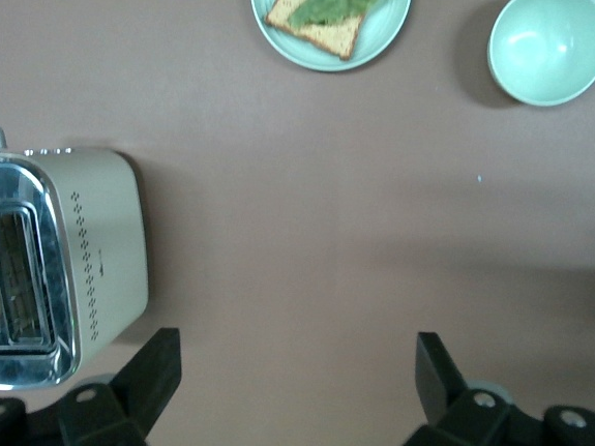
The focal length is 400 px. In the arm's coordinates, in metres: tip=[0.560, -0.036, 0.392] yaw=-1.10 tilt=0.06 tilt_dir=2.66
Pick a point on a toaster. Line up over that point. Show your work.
Toaster: at (68, 275)
Where the gripper would land: (332, 210)
Error right in the image ≈ -0.265 m
Error up in the image ≈ -0.039 m
Image right, in the arm's axes = (cos(yaw), sin(yaw)) = (cos(-1.10), sin(-1.10)) = (0.454, -0.891)
Image up, in the arm's axes = (-sin(yaw), cos(yaw)) = (0.891, 0.454)
Move = error right * image right + error up * image up = -0.265 * (0.454, -0.891) + (-0.039) * (0.891, 0.454) = (-0.155, 0.218) m
New position = tip + move = (0.560, -0.036) + (-0.155, 0.218) = (0.405, 0.182) m
Distance to move = sqrt((-0.155)^2 + 0.218^2) = 0.267 m
Lined up before moving (within 0.02 m)? 0.267 >= 0.02, so no
